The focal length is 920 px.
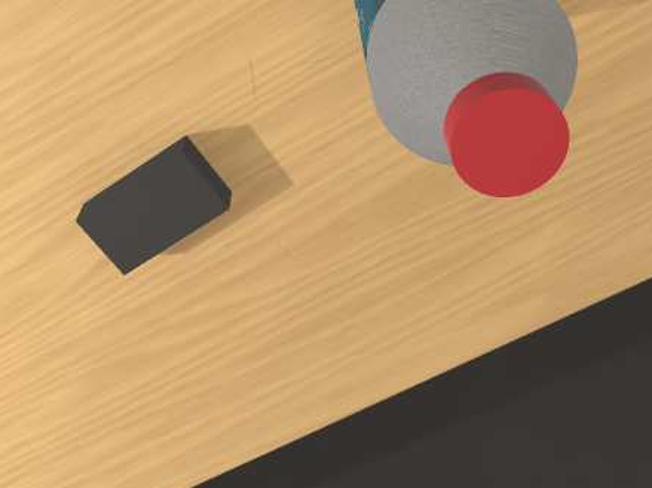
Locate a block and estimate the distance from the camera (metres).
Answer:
[155,205], 0.434 metres

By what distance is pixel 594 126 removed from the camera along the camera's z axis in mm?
440

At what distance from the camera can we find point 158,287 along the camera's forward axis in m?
0.478

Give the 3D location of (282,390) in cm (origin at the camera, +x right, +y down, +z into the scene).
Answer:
(-2.4, 8.1, 51.1)

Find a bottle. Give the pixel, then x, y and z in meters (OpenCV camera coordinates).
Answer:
[464,48], at (0.038, -0.054, 0.255)

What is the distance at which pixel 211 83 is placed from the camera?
42.5 centimetres

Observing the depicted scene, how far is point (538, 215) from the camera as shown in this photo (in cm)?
46.2

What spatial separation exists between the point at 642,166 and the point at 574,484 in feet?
0.904

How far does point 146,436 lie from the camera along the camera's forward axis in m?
0.526

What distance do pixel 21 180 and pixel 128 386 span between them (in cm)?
13.2

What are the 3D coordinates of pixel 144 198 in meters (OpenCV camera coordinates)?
(-0.085, -0.022, 0.432)

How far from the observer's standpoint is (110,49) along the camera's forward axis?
416 millimetres

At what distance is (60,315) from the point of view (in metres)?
0.485

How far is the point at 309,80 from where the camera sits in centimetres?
42.6
